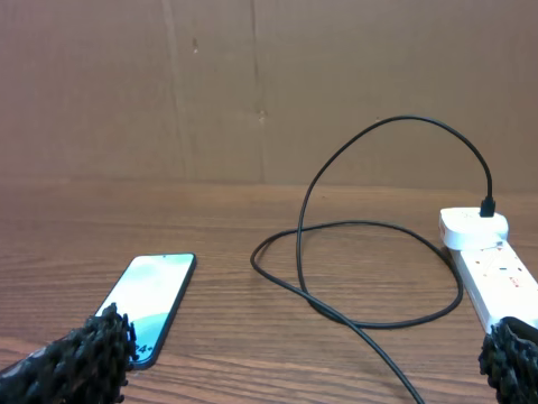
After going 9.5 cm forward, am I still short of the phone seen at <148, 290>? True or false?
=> true
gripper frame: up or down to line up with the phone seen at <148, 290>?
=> down
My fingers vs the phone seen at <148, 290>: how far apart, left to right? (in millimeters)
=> 179 mm to the left
